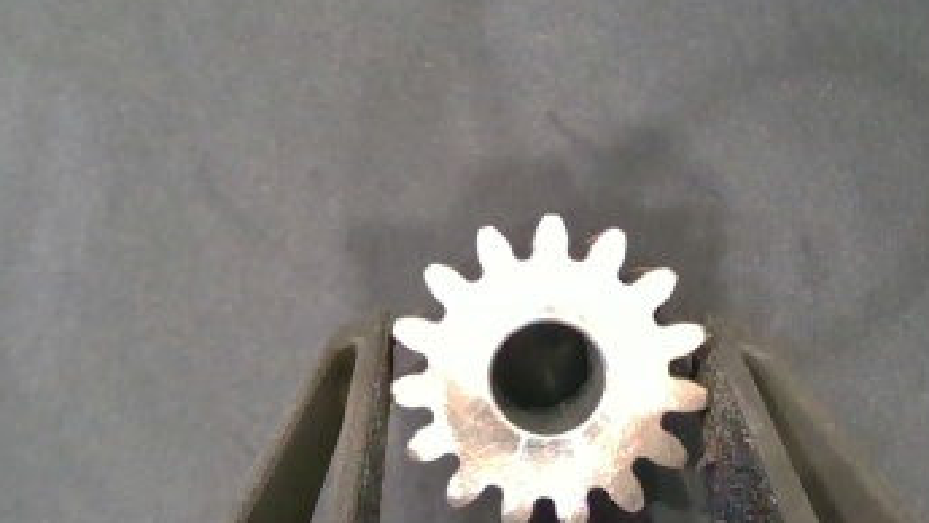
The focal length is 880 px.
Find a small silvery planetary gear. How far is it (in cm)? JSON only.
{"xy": [526, 427], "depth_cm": 12.8}
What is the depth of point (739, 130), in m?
0.141
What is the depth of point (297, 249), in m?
0.147
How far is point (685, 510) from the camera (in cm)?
15.0
